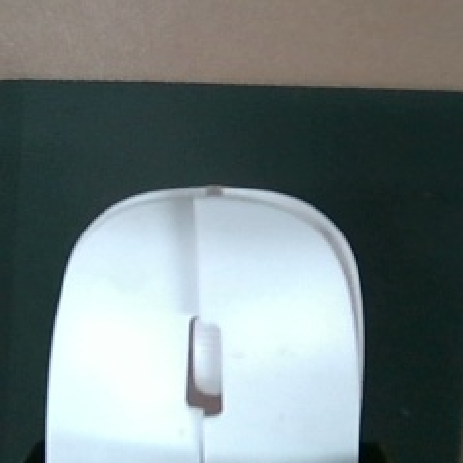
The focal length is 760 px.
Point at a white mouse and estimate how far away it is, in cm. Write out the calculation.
Pixel: (202, 426)
Edge pixels: (45, 432), (358, 432)
Apparent span = 358 − 45 = 313 px
Real span ≈ 5.5 cm
Depth = focal length × real span ÷ apparent span = 760 × 5.5 ÷ 313 = 13.4 cm
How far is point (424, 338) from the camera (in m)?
0.249
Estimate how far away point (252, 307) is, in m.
0.132
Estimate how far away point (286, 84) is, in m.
0.237
